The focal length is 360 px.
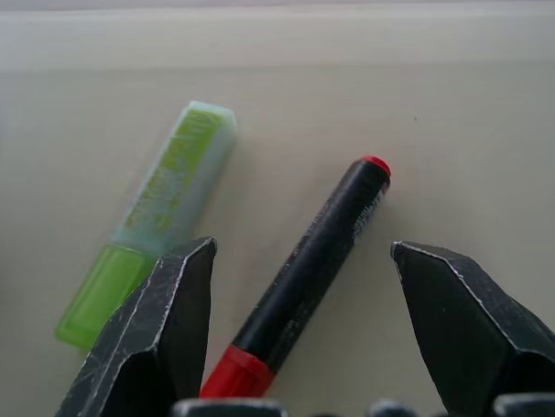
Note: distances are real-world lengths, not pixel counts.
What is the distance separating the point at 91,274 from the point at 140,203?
3.1 cm

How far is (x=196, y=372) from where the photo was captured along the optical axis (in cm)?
7.2

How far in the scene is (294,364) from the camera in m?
0.127

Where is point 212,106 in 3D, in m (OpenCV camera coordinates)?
(-0.029, -0.045, 0.159)

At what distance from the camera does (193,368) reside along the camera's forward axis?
7.1 cm

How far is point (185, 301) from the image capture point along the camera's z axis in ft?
0.234

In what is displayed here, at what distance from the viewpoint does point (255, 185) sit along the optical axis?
15.7 centimetres

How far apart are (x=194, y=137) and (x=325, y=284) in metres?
0.080

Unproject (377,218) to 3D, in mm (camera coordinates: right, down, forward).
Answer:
(42, 4, 149)

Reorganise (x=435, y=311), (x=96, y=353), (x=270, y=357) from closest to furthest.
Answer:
(x=96, y=353) < (x=435, y=311) < (x=270, y=357)

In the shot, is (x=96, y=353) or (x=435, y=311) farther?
(x=435, y=311)

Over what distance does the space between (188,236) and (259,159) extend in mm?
47

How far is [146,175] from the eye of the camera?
0.529 ft

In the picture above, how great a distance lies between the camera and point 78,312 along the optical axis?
0.123 metres

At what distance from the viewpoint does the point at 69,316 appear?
123 mm

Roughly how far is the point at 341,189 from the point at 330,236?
0.021 m

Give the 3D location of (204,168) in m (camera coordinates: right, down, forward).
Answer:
(-0.030, -0.017, 0.150)

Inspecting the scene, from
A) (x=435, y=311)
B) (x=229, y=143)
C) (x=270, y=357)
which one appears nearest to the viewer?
(x=435, y=311)

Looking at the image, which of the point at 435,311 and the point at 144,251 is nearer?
the point at 435,311

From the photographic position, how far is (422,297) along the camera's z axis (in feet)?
0.282

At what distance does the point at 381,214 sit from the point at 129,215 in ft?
0.330

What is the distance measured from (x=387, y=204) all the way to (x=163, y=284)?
0.108 meters

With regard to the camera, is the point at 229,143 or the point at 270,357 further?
the point at 229,143
